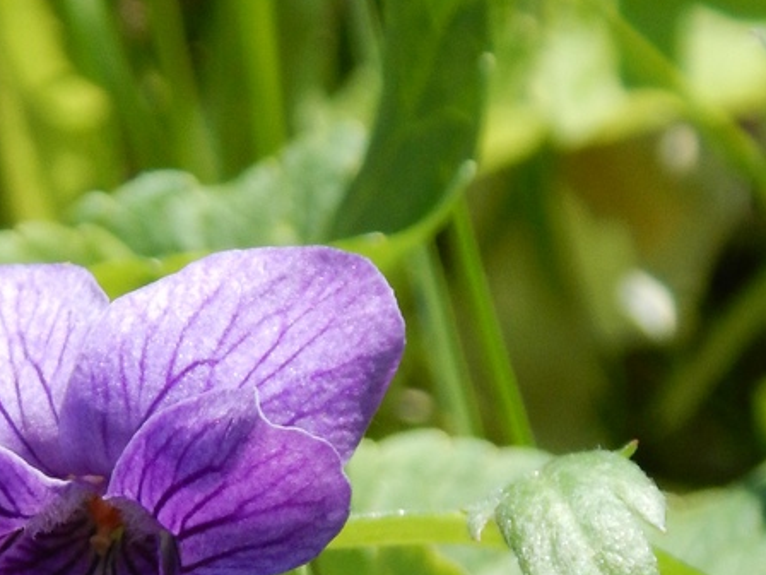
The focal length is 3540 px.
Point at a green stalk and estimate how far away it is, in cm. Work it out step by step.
Location: (488, 329)
Opposite edges: (457, 199), (522, 444)
Apparent size = √((522 - 457)² + (444 - 199)²) = 253 px
Actual size ≈ 1.3 cm
Distance from the camera = focal length × actual size / apparent size = 3540 × 1.3 / 253 = 18.2 cm
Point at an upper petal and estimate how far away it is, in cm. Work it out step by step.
Location: (238, 346)
Opposite edges: (69, 385), (397, 315)
Apparent size = √((397 - 69)² + (385 - 315)²) = 335 px
Actual size ≈ 1.2 cm
Distance from the camera = focal length × actual size / apparent size = 3540 × 1.2 / 335 = 12.7 cm
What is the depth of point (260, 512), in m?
0.125
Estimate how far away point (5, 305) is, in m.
0.131
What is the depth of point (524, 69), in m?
0.236
